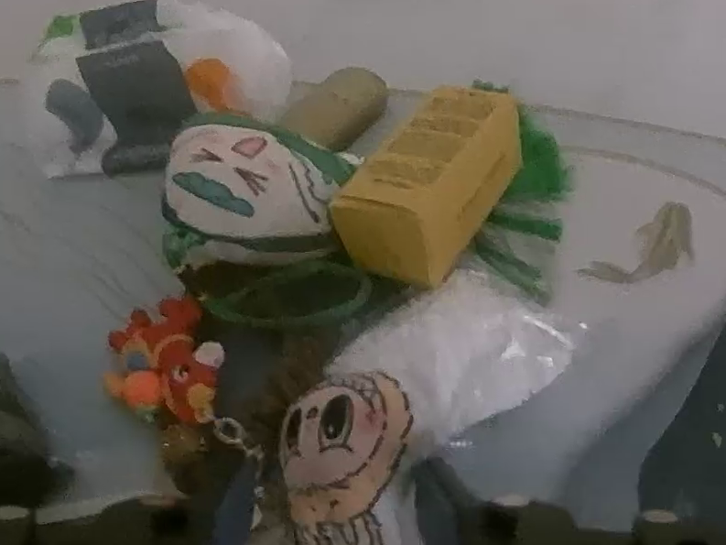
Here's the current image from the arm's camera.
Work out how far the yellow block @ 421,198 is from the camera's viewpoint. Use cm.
19.3

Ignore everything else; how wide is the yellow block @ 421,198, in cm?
4.1

